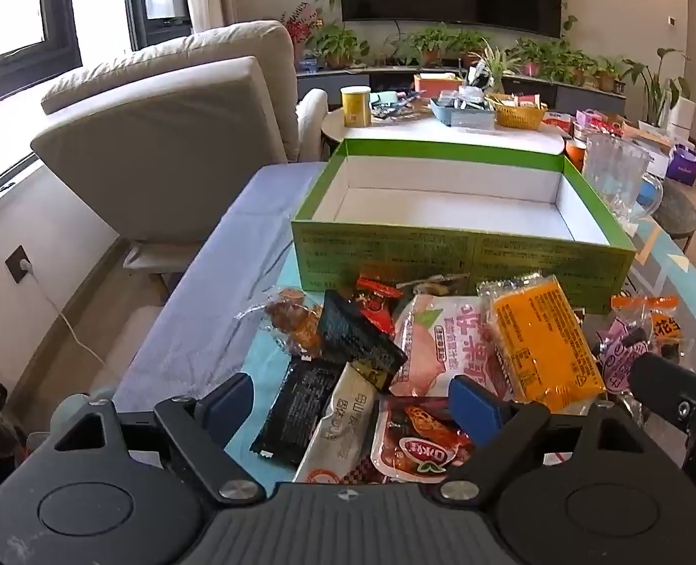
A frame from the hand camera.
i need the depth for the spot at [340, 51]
Around 82.9 inches.
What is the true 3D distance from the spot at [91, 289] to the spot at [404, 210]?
Around 48.1 inches.
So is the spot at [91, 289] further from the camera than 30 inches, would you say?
Yep.
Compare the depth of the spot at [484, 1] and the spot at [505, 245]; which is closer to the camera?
The spot at [505, 245].
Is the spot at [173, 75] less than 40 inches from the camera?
Yep.
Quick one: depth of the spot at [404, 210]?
Around 16.4 inches.
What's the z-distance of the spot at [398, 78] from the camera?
Around 85.6 inches.
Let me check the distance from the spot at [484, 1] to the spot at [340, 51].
Around 42.1 inches.
